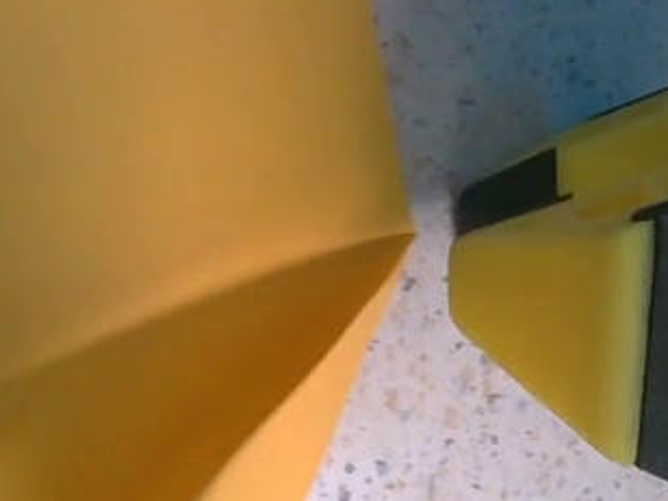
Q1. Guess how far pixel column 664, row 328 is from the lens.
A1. It's 10.7 centimetres away.

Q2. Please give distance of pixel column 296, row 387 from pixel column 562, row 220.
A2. About 5.8 centimetres.

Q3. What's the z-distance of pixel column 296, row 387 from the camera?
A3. Depth: 15.1 centimetres.

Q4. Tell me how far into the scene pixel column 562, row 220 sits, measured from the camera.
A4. Somewhere near 12.1 centimetres.

